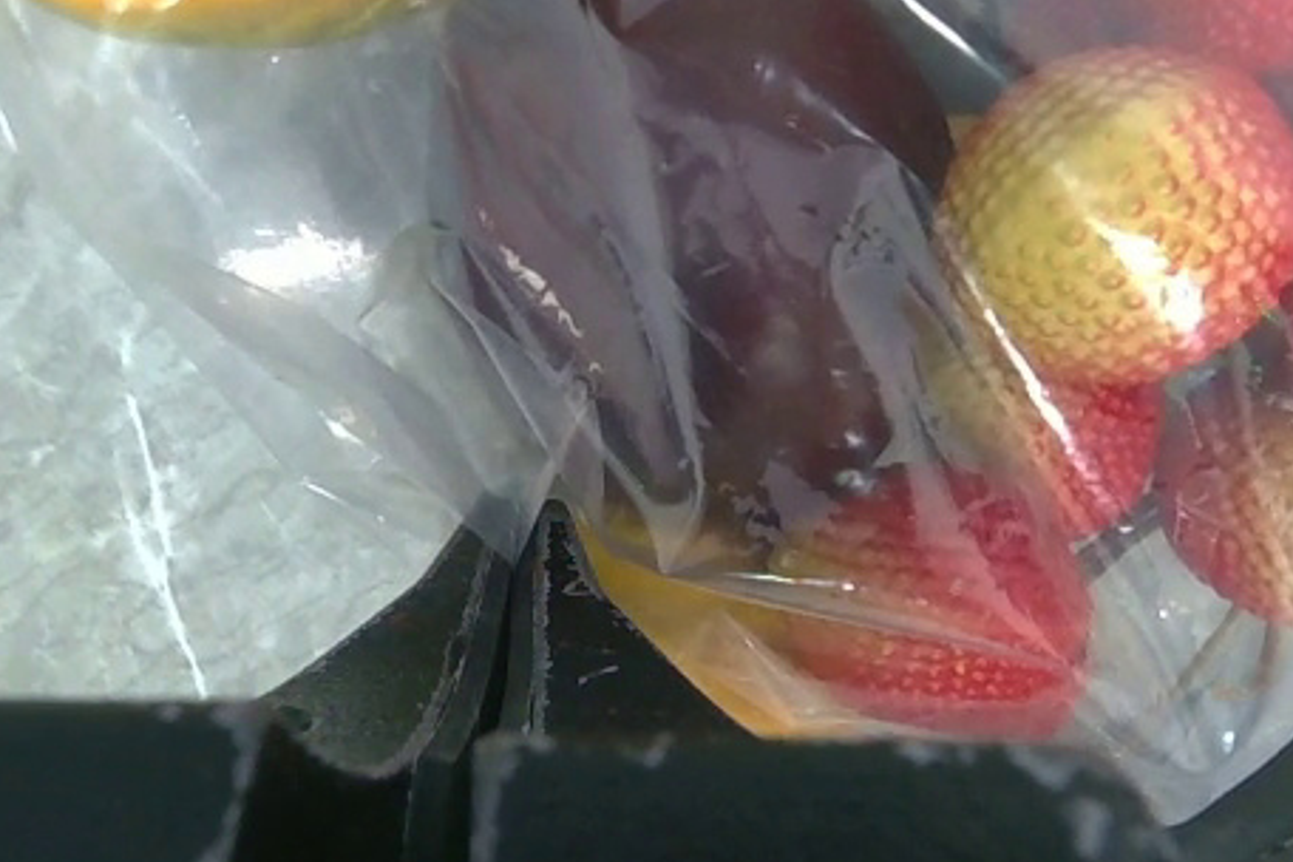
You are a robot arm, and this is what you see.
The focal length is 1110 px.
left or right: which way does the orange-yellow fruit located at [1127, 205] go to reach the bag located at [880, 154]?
left
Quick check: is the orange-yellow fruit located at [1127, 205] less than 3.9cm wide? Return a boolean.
false
